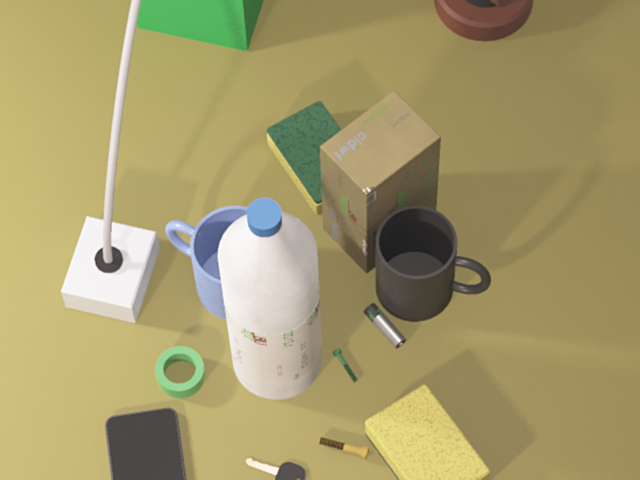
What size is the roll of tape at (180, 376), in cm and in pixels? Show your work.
Physical span ≈ 5.0 cm
Edges: (175, 347), (185, 397)
Apparent span = √((185 - 175)² + (397 - 347)²) = 51 px
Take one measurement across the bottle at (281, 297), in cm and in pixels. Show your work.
Physical span ≈ 8.6 cm
Edges: (224, 300), (319, 296)
Apparent span = √((319 - 224)² + (300 - 296)²) = 95 px
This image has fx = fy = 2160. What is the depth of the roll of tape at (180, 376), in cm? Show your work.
Depth = focal length · physical span / apparent span = 2160 · 5.0 / 51 = 211.8 cm
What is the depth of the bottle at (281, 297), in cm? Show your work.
Depth = focal length · physical span / apparent span = 2160 · 8.6 / 95 = 195.5 cm
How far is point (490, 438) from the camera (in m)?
2.076
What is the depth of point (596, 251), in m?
2.162
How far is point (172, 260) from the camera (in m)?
2.167
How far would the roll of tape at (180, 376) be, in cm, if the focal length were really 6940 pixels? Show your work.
Depth = focal length · physical span / apparent span = 6940 · 5.0 / 51 = 680.4 cm
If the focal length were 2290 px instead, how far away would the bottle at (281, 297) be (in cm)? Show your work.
Depth = focal length · physical span / apparent span = 2290 · 8.6 / 95 = 207.3 cm
